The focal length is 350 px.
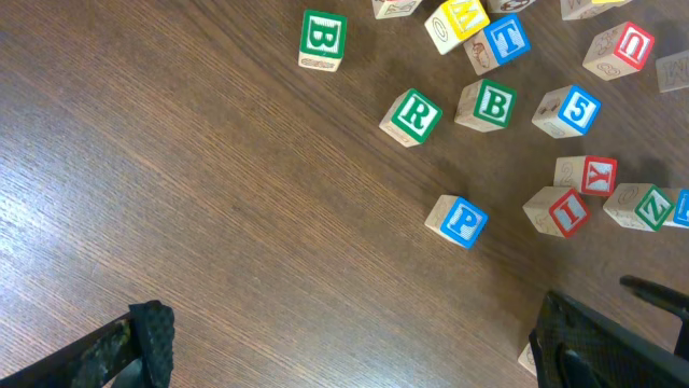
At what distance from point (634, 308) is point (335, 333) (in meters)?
0.288

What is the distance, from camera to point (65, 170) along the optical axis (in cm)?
24.8

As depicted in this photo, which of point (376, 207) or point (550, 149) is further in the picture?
point (550, 149)

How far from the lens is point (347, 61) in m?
0.275

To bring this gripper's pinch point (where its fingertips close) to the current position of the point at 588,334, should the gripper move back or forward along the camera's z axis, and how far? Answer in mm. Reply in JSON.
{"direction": "back", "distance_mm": 25}

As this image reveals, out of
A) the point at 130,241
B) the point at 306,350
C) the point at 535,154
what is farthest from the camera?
the point at 535,154

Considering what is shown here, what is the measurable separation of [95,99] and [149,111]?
0.037m

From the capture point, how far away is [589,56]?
0.991 feet

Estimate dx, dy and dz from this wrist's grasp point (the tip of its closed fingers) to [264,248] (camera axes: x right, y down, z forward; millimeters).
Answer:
(-62, 8, 178)

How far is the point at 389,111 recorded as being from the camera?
273 millimetres

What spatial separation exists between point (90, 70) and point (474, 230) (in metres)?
0.304

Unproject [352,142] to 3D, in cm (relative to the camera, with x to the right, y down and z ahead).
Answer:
(0.6, -4.1, 28.0)

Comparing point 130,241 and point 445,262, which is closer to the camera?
point 130,241

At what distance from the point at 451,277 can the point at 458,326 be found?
44 millimetres

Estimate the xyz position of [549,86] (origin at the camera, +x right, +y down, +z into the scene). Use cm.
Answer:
(17.9, -9.5, 30.4)

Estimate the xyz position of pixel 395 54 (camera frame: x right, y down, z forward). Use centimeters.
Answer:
(4.1, -11.3, 28.1)

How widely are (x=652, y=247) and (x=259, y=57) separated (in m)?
0.395

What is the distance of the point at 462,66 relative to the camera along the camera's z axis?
0.291 meters

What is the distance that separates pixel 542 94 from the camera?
30.3 centimetres

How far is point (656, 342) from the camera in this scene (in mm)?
335

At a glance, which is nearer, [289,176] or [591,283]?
[289,176]

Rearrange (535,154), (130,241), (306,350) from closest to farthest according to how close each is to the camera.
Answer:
1. (130,241)
2. (306,350)
3. (535,154)

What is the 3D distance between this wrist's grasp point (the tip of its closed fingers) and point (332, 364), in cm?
22.0

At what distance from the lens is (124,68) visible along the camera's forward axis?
251 mm

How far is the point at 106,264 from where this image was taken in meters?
0.256

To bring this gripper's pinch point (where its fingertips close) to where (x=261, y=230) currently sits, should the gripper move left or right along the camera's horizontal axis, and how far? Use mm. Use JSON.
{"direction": "left", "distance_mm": 64}

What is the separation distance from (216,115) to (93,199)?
0.354 feet
